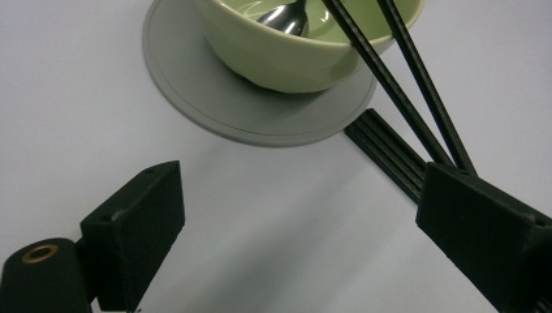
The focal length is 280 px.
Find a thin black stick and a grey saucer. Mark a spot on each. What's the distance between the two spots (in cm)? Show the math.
Thin black stick: pixel (378, 64), depth ≈ 11.3 cm
Grey saucer: pixel (259, 116), depth ≈ 16.6 cm
Gap across the image ≈ 5.2 cm
Depth gap = 16.6 − 11.3 = 5.3 cm
Distance = √(gap across the image² + depth gap²) = √(5.2² + 5.3²) = 7.4 cm
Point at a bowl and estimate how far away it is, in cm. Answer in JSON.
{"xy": [293, 64], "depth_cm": 12.2}
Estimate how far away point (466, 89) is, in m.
0.216
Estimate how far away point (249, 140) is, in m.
0.159
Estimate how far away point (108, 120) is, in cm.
15.2
